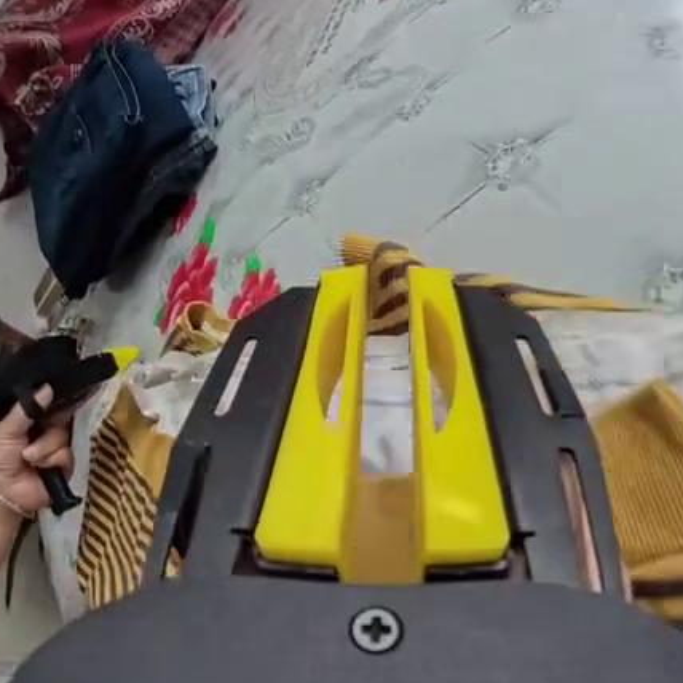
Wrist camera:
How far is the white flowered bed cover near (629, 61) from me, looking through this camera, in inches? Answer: Approximately 7 inches
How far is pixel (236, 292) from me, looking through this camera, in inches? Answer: Approximately 16 inches
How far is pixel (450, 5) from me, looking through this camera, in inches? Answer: Approximately 12 inches
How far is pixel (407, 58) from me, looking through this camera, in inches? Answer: Approximately 13 inches
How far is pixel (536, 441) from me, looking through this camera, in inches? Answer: Approximately 3 inches
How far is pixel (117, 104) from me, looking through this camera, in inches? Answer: Approximately 21 inches
